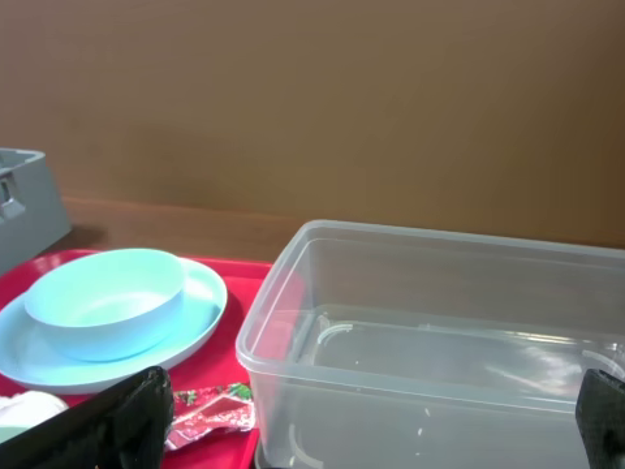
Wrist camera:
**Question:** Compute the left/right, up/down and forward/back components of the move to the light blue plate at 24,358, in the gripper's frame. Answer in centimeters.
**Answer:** Left 27.5 centimeters / down 15.3 centimeters / forward 18.2 centimeters.

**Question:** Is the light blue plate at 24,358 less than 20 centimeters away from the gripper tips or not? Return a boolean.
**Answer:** False

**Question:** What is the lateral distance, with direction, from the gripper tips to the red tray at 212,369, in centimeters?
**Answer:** Left 13.1 centimeters.

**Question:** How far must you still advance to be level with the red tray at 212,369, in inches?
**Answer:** 7.4 inches.

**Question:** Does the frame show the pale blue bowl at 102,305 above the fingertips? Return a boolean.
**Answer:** True.

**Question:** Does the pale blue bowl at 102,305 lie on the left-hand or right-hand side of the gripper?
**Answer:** Left.

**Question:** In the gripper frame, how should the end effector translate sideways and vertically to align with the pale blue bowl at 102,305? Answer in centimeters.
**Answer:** Left 26.1 centimeters / down 15.7 centimeters.

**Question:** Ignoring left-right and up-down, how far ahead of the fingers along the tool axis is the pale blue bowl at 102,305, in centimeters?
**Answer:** 25.9 centimeters.

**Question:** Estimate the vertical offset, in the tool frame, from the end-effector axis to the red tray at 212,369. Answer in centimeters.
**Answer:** Down 16.8 centimeters.

